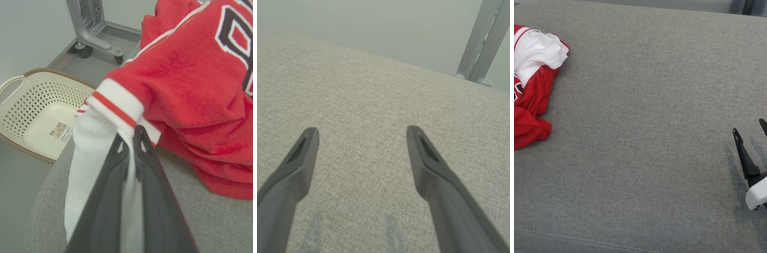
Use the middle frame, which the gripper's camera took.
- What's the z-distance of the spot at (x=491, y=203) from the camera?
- Roughly 6.7in
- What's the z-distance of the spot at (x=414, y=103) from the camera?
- Roughly 10.0in
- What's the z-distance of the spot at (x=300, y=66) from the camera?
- Roughly 11.3in
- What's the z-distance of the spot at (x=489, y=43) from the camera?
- Roughly 22.4in
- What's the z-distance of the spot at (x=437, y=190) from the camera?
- Roughly 3.1in
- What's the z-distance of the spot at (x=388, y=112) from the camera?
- Roughly 9.1in
